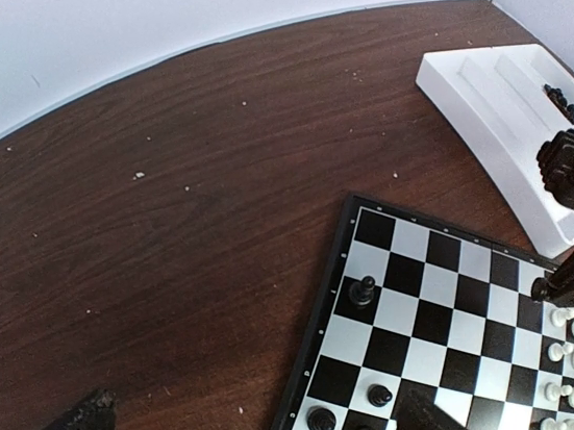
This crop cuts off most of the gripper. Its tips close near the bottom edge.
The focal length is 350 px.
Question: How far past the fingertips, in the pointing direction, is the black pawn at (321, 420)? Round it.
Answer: Around 8 centimeters.

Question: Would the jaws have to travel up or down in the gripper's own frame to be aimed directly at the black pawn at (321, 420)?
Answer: Down.

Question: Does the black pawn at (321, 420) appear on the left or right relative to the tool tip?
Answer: Right.

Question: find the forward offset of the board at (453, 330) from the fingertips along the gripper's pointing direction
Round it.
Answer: Around 12 centimeters.

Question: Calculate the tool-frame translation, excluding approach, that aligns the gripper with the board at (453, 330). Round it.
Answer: 15 centimeters to the right, 8 centimeters down.

